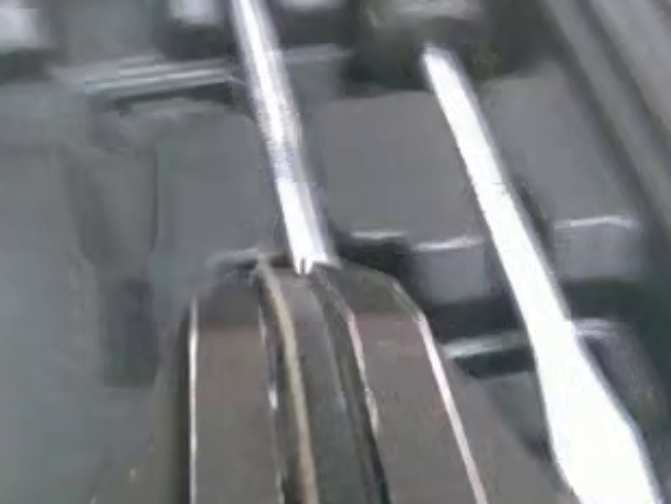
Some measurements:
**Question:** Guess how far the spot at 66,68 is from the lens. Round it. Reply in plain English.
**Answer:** That's 14 centimetres.

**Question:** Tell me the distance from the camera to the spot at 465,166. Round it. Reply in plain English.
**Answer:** The depth is 12 centimetres.

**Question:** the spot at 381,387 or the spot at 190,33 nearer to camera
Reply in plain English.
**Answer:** The nearer one is the spot at 381,387.

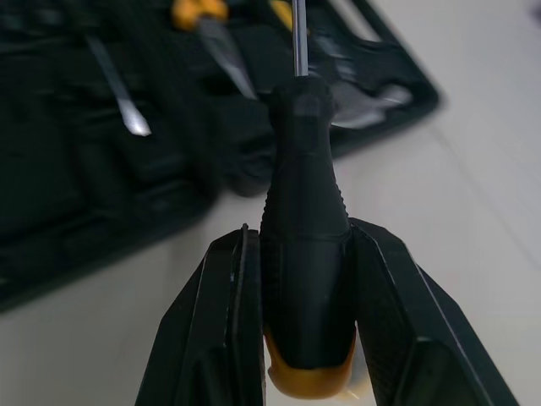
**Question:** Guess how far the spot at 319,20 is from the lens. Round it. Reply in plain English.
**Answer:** That's 26 centimetres.

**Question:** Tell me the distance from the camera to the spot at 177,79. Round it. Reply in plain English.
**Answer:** The depth is 20 centimetres.

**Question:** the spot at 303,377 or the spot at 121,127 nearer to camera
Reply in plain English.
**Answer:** The nearer one is the spot at 303,377.

